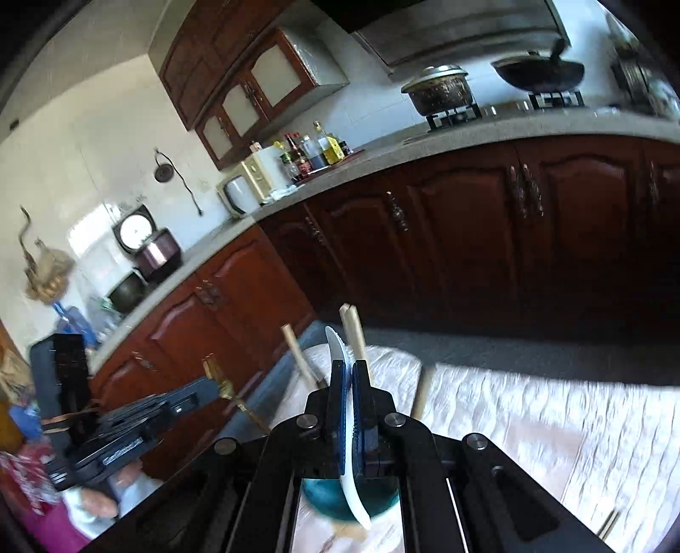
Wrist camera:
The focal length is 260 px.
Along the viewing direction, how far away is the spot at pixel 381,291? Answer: about 115.9 centimeters
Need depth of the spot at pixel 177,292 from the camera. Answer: about 98.4 centimeters
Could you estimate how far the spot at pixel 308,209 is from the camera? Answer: about 103.1 centimeters
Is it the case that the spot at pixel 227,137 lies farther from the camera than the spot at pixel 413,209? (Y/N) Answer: Y
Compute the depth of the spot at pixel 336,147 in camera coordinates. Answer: about 112.1 centimeters
